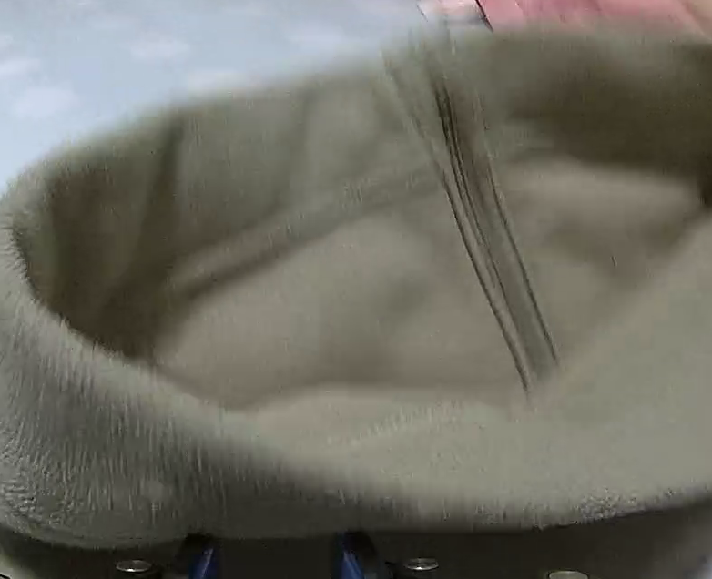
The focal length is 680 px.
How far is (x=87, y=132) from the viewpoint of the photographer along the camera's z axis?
57.2 centimetres

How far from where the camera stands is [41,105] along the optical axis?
62.2 cm

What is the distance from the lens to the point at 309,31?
80.0 centimetres

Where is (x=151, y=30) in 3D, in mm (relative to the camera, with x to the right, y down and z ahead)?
(-251, -338, 797)

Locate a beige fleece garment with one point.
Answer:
[366, 331]

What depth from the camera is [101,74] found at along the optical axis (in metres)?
0.682

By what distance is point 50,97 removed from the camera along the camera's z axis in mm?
637

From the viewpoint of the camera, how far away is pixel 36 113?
1.994ft

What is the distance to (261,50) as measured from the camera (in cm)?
73.8

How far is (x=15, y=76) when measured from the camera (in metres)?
0.688
